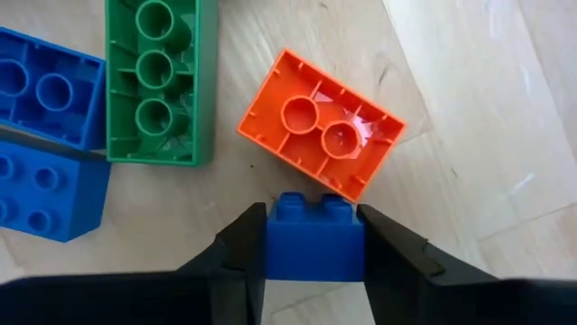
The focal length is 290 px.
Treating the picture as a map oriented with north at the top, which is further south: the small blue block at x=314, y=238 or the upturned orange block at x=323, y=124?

the small blue block

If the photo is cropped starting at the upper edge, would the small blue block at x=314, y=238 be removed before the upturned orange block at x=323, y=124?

no

